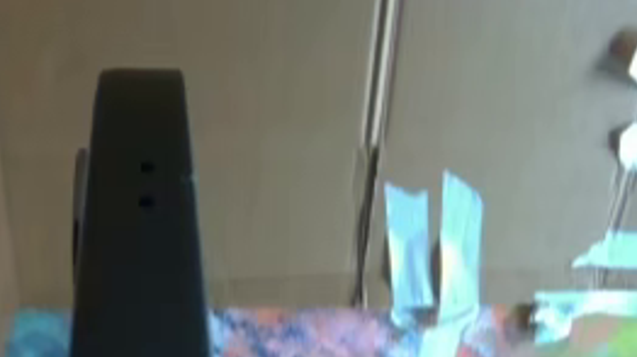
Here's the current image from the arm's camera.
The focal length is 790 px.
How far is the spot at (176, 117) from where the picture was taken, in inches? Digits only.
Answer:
4.4
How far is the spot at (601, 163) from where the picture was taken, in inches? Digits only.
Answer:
41.6
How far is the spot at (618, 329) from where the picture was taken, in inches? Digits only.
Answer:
45.7
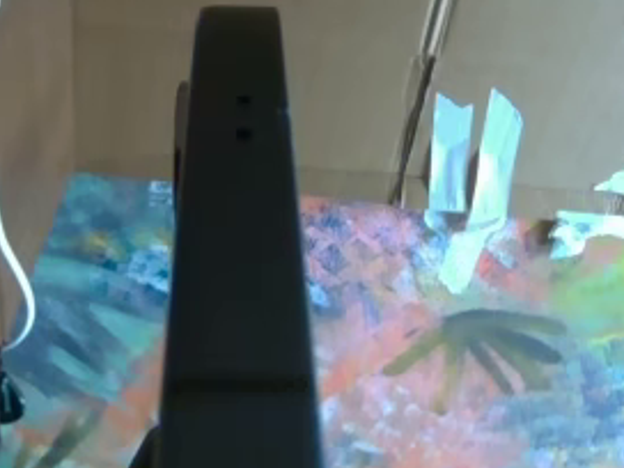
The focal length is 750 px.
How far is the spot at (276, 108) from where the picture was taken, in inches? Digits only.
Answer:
4.1
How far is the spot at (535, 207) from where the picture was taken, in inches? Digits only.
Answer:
42.8
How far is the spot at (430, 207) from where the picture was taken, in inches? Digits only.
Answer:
42.1
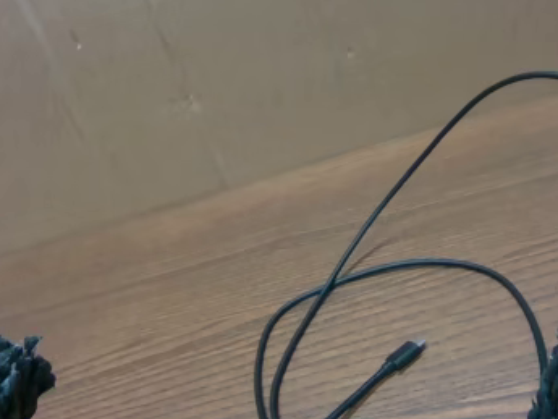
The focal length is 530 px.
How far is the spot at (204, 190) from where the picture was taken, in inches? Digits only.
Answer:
26.4
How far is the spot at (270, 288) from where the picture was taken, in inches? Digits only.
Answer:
17.6
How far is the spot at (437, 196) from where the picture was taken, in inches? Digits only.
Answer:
18.7
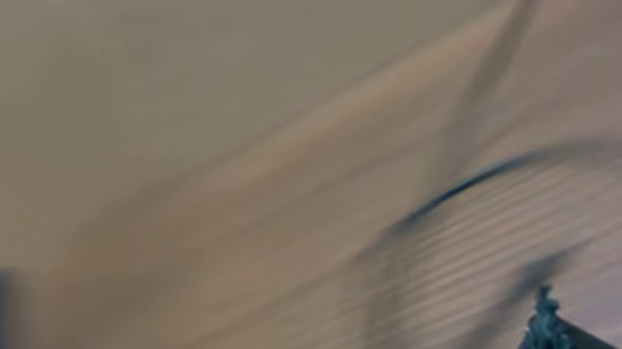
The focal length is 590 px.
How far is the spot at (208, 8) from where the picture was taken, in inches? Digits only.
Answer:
23.6
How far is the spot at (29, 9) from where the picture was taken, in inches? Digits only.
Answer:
24.0
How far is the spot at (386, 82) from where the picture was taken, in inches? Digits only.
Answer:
23.3
